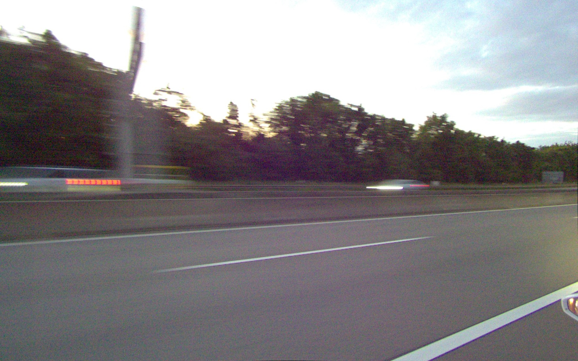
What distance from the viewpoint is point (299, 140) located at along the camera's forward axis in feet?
154

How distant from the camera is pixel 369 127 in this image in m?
48.8

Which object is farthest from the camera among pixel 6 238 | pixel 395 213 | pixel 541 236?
pixel 395 213

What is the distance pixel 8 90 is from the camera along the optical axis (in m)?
30.1

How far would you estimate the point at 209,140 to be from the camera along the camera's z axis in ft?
110

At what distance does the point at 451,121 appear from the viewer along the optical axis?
208 feet

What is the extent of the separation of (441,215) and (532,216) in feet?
14.5

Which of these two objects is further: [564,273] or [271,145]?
[271,145]

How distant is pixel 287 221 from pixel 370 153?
148 feet

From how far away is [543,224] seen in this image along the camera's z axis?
435 inches

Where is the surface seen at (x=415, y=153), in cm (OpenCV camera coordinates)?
(2355, -527, 5632)

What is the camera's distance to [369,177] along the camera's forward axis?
51355 millimetres

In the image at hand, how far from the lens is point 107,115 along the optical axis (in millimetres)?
31815

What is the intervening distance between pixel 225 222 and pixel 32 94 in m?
35.1

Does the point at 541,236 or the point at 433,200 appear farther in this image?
the point at 433,200

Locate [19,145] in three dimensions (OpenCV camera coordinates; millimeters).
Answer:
(-26980, -3556, 29456)

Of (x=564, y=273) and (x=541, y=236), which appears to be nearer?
(x=564, y=273)

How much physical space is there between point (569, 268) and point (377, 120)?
166 ft

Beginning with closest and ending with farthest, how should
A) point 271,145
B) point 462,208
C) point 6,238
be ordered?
point 6,238 → point 462,208 → point 271,145

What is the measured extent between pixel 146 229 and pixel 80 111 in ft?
93.2

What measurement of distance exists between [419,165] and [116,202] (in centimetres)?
5960

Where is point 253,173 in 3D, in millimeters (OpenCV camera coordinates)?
(-4999, -1114, 38836)

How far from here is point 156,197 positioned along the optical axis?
9504 millimetres
